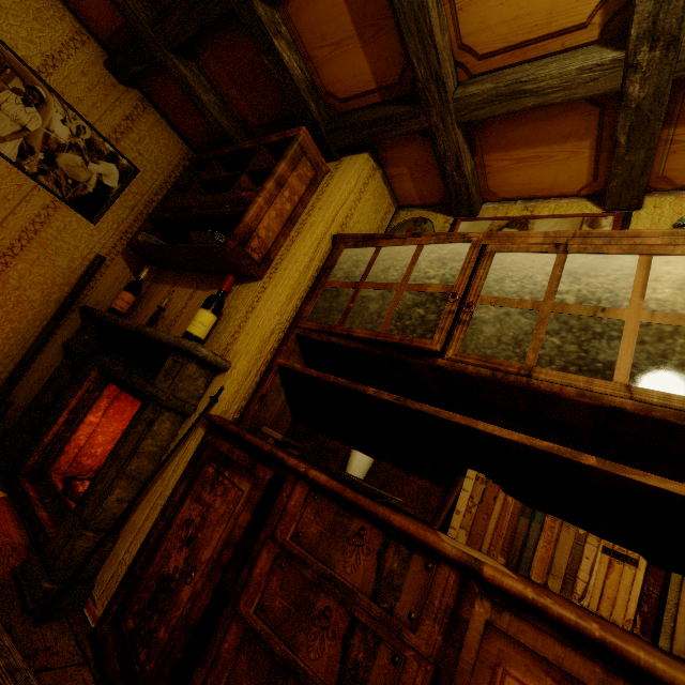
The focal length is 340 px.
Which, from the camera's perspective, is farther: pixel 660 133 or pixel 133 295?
pixel 133 295

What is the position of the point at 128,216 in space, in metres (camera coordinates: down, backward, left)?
(-1.05, -2.85, 1.78)

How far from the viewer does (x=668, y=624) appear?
91cm

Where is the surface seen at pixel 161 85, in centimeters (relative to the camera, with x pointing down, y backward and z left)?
(-198, -264, 140)

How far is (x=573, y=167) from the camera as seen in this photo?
187 cm

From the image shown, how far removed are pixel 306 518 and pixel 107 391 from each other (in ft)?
6.61

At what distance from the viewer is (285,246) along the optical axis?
2.15m

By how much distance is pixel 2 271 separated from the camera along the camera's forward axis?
233 cm

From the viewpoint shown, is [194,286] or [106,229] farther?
[106,229]

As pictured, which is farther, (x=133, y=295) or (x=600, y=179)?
(x=133, y=295)

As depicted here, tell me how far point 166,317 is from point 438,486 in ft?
6.78

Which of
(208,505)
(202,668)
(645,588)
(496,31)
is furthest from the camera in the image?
(496,31)

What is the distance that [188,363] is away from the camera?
172 cm

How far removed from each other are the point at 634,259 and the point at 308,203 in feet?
5.77

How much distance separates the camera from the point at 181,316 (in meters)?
2.33

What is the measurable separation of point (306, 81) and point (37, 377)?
9.21 ft

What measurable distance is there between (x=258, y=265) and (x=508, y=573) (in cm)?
183

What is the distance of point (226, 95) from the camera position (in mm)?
2455

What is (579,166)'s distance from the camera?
1.85 m

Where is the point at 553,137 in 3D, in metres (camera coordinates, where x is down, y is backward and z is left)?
(-1.06, -1.77, -1.10)

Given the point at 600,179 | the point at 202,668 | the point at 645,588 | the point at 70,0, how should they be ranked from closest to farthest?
the point at 645,588 → the point at 202,668 → the point at 600,179 → the point at 70,0

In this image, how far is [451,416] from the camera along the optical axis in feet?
4.15

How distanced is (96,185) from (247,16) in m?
1.72
